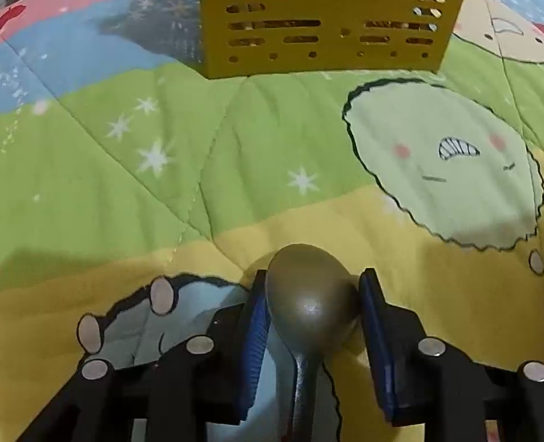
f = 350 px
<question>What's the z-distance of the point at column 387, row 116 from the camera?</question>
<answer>approximately 16.9 centimetres</answer>
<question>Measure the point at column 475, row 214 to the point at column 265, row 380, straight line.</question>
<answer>approximately 11.5 centimetres</answer>
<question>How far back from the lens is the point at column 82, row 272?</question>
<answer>approximately 13.0 centimetres</answer>
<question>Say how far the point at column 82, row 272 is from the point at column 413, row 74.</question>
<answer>approximately 21.3 centimetres</answer>
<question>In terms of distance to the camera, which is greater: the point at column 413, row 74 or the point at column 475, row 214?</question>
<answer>the point at column 413, row 74</answer>
